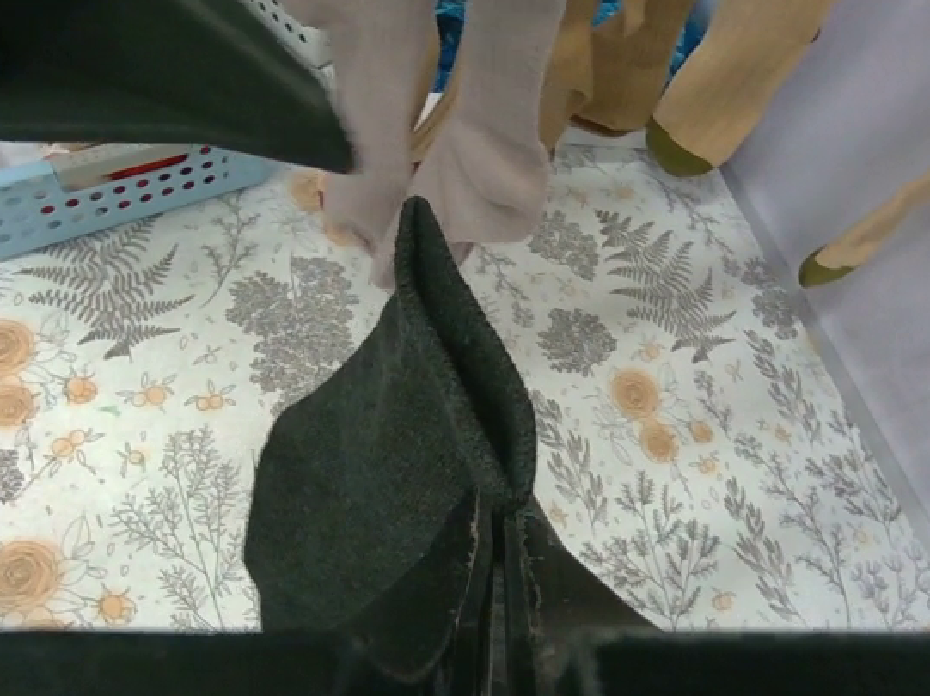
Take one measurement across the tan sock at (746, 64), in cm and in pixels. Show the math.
Actual span: about 6.5 cm
Edges: (703, 38), (779, 85)
Apparent span = sqrt((779 - 703)^2 + (85 - 38)^2) = 89 px
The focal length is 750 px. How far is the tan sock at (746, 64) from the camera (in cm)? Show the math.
Depth = focal length * actual span / apparent span = 750 * 6.5 / 89 = 54.8 cm
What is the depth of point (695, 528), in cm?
53.2
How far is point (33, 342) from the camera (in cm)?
46.9
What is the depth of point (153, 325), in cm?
49.4
